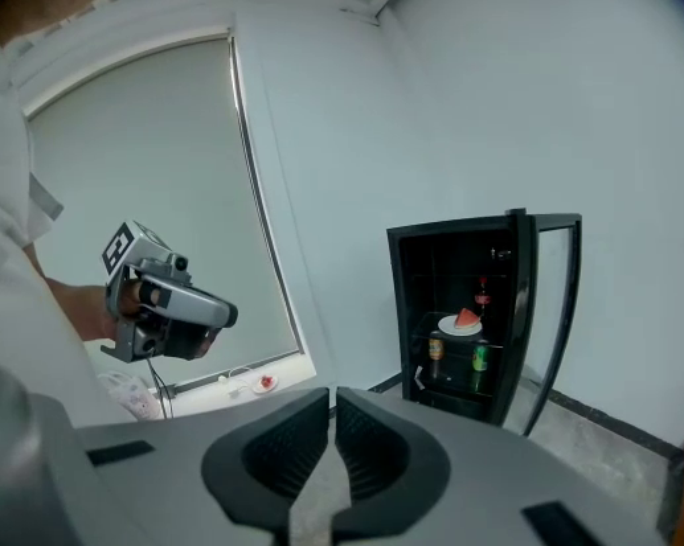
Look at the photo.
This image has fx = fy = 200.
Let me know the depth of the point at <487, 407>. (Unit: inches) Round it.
23 in

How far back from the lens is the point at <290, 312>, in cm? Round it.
107 cm

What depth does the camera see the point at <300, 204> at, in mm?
870 mm

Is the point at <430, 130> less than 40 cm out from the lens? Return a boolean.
false

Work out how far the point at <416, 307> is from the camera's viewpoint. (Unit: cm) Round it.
70 cm

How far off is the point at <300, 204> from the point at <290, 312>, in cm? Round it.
57 cm

